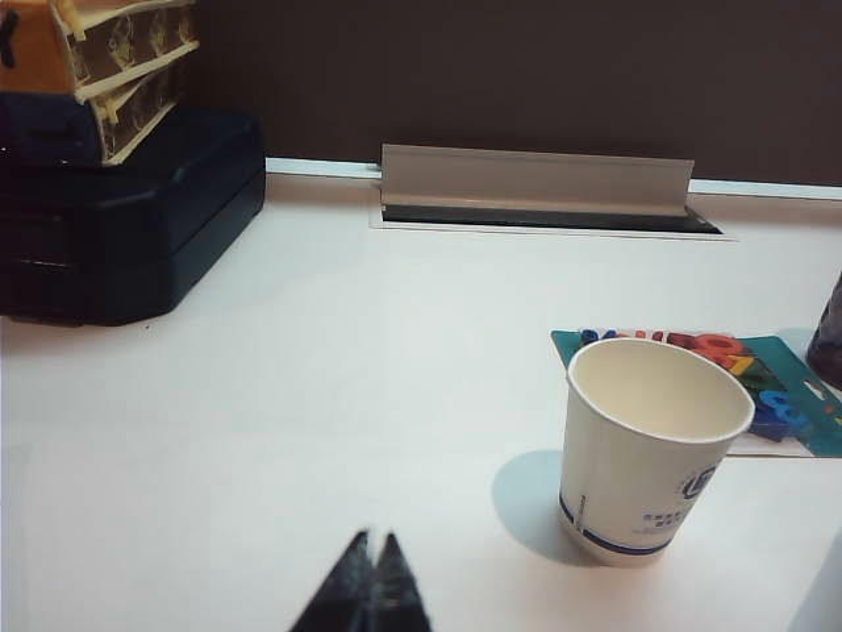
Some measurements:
The width across the paper cup at (645, 448) works out to 3 in.
The paper cup at (645, 448) has a depth from the camera of 9 in.
